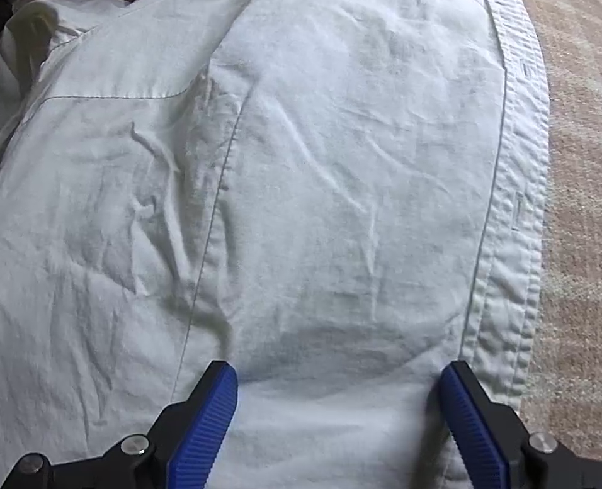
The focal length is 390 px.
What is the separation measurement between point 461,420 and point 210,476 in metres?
0.070

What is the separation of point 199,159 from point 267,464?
0.326 ft

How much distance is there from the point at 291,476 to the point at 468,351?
0.204 ft

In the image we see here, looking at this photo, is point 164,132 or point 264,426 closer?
point 264,426

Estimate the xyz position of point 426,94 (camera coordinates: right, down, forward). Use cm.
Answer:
(4.8, -5.9, 13.8)

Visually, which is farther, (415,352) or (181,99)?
(181,99)

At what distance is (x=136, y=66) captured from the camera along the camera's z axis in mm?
166

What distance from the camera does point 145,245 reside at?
0.124 metres

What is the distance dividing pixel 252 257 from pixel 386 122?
68 millimetres

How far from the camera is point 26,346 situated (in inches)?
4.45

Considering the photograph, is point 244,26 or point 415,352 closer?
point 415,352

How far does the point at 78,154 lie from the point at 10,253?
2.01 inches

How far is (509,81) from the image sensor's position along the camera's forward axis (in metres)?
0.140

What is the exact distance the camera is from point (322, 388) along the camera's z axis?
0.105 meters

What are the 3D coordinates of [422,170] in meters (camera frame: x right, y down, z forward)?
(0.040, -0.025, 0.124)

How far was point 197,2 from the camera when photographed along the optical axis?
18.6 centimetres

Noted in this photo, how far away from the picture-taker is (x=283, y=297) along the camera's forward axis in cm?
11.3

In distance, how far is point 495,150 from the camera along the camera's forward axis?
0.126 meters

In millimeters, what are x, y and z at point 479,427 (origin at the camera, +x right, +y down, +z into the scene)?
(39, 40, 72)

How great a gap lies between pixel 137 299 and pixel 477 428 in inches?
4.11

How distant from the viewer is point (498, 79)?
0.141 m
